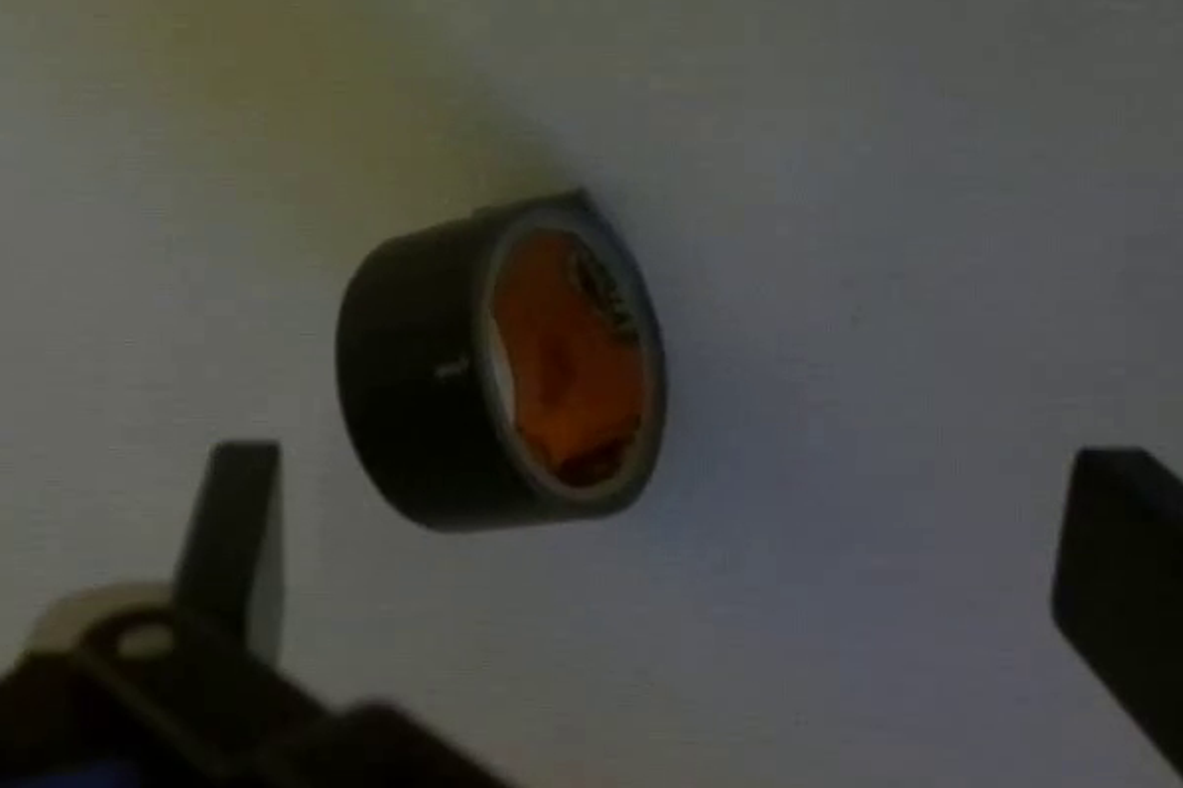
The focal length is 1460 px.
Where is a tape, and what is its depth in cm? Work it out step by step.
Position in the image: (481, 374)
Edges: (480, 213), (519, 526)
Size in pixels = √((519 - 480)² + (526 - 213)²) = 315 px
Actual size ≈ 4.5 cm
Depth = focal length · actual size / size in pixels = 1460 · 4.5 / 315 = 20.9 cm
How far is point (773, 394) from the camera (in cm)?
22.2
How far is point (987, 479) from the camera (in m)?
0.207
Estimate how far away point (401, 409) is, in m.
0.203
